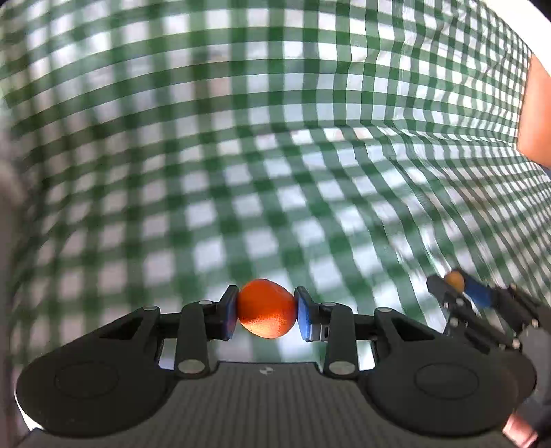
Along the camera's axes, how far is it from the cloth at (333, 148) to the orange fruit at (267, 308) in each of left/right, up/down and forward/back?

Left 10.6 cm, down 17.1 cm, back 26.6 cm.

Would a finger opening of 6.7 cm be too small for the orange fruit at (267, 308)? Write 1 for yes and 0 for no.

0

